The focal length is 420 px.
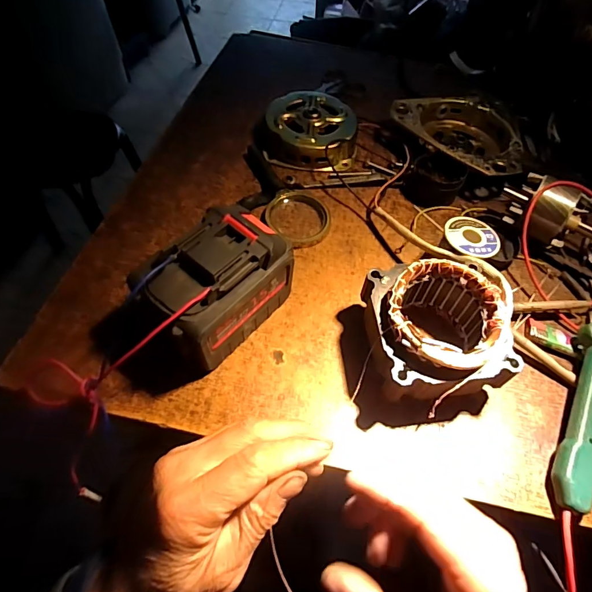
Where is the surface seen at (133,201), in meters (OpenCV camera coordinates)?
(-0.169, -0.100, 0.442)

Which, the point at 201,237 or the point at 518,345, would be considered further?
the point at 518,345

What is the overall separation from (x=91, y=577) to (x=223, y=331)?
0.16 metres

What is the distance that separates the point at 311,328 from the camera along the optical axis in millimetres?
377

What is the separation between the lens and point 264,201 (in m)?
0.44

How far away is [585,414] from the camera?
1.049ft

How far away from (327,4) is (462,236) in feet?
8.52

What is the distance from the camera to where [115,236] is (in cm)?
42.0

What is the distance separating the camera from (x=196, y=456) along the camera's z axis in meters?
0.25

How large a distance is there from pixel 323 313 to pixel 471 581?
0.23 meters

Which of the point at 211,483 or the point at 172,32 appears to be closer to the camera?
the point at 211,483

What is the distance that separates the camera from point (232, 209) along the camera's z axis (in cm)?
33.9

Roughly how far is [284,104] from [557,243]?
0.35 m

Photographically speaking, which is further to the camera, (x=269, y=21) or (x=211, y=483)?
(x=269, y=21)

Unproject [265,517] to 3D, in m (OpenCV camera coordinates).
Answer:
(-0.016, 0.119, 0.236)

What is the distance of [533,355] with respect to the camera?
0.36 m

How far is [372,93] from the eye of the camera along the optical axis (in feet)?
1.87

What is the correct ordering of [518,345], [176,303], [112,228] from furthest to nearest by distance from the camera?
[112,228], [518,345], [176,303]

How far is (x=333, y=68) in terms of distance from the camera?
1.935 ft

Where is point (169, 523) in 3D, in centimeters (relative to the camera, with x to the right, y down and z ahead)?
(-6.1, 11.0, 21.5)

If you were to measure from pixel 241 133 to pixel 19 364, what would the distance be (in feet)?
1.12

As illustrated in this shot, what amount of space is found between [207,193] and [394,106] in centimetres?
25.4

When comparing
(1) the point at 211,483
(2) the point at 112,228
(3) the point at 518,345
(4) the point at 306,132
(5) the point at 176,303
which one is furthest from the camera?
(4) the point at 306,132
